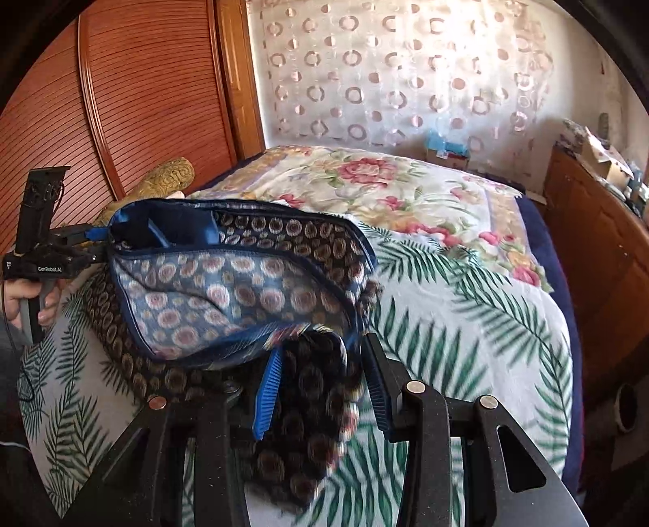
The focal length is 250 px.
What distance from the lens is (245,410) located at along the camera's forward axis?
7.0cm

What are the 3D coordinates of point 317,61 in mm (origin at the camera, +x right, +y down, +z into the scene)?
(-55, -1525, 1300)

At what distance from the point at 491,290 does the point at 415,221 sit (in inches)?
21.81

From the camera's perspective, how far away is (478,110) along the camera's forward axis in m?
1.137

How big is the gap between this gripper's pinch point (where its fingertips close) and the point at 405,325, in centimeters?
8.7

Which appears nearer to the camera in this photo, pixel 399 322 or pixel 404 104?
pixel 399 322

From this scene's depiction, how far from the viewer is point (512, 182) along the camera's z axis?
129.9 centimetres

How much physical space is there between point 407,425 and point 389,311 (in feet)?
0.464

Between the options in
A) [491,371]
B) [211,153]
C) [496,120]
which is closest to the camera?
[491,371]

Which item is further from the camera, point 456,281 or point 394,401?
point 456,281

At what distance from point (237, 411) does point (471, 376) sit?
16.1 cm

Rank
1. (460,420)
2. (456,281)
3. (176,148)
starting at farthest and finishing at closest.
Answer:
(176,148), (456,281), (460,420)

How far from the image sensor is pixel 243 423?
0.065 metres

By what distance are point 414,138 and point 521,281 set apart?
4.520 ft

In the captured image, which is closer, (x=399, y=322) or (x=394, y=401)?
(x=394, y=401)

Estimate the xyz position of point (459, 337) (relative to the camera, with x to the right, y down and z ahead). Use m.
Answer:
(0.107, 0.048, 0.176)

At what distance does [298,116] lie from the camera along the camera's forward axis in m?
1.685

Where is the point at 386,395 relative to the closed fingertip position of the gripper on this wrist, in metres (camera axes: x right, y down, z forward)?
(0.019, 0.003, -0.054)

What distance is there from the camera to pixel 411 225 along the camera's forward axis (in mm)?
702

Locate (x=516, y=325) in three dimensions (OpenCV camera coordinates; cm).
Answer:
(16.9, 4.3, 17.3)

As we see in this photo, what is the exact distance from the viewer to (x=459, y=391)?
0.146 m

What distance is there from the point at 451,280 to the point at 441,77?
1.669 meters

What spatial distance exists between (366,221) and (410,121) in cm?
122.3

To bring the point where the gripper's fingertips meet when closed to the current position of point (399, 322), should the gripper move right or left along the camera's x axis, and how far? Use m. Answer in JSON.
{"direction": "right", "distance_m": 0.058}

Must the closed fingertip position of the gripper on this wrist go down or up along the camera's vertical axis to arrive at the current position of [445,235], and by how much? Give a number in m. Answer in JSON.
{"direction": "up", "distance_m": 0.152}

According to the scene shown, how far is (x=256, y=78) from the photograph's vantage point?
152.0 centimetres

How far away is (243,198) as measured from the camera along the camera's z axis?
2.730 feet
